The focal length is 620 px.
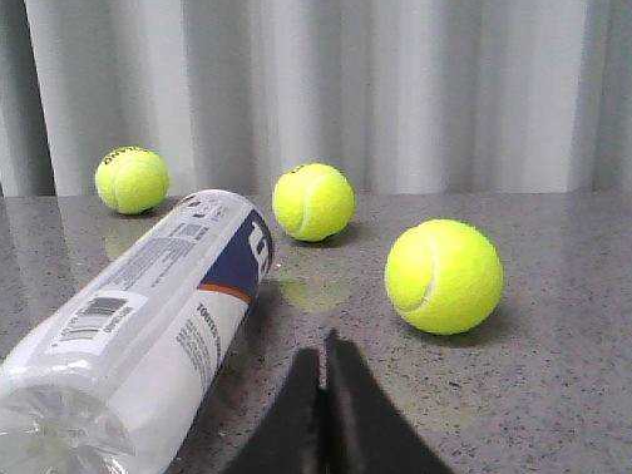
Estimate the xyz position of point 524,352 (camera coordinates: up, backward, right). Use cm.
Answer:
(-6.3, -33.9, 11.4)

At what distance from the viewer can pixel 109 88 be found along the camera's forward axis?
2.220 feet

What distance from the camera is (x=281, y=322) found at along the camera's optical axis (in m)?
0.38

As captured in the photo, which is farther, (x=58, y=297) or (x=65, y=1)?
(x=65, y=1)

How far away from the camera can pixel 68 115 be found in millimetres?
668

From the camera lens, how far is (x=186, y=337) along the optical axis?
0.26m

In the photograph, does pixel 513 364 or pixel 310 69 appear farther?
pixel 310 69

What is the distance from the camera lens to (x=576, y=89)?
2.015 feet

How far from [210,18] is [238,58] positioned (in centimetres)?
5.1

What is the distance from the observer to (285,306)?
0.41m

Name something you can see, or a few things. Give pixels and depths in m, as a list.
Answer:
- ball [443, 277]: 0.334 m

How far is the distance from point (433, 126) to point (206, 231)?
375mm

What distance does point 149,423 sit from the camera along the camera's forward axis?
22.5 centimetres

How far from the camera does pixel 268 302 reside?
1.347 feet

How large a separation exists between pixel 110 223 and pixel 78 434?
39.6cm

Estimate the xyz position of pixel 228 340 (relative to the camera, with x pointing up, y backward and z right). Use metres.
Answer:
(-0.050, -0.302, -0.042)

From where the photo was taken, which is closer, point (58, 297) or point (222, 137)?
point (58, 297)

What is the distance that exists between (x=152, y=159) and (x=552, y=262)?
0.38 m
